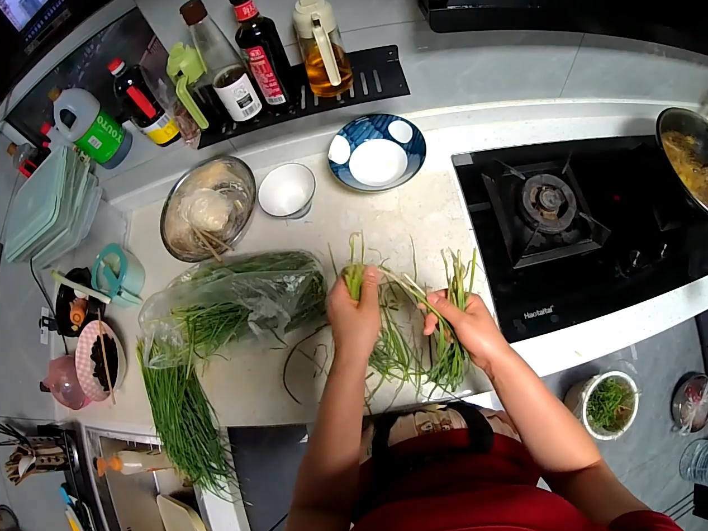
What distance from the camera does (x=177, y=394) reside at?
627 mm

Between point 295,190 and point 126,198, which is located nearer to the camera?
point 295,190

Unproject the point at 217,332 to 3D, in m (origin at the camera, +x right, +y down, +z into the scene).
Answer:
(-0.270, 0.132, 0.631)

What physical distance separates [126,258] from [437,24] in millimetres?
841

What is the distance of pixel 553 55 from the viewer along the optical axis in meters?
0.543

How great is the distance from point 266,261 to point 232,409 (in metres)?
0.324

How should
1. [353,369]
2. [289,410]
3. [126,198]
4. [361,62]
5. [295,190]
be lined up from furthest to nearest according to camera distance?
[126,198] > [295,190] > [289,410] > [361,62] > [353,369]

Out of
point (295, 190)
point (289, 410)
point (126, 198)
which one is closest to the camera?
point (289, 410)

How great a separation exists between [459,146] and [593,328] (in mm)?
511

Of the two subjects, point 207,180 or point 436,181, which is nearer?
point 436,181

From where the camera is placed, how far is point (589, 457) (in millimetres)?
302

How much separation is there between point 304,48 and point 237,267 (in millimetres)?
425

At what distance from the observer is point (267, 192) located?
0.732 metres

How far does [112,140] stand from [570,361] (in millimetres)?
1165

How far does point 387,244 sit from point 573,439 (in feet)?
1.664

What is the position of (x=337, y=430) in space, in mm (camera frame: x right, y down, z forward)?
(-22, 193, 371)

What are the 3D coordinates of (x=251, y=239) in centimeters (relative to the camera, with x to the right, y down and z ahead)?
(-23.7, -5.9, 76.6)

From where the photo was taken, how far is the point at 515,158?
718 millimetres

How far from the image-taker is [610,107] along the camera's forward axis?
657 mm

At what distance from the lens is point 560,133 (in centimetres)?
71.0

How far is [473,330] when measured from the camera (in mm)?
379

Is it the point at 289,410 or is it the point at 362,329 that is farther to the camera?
the point at 289,410

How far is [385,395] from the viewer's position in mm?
611
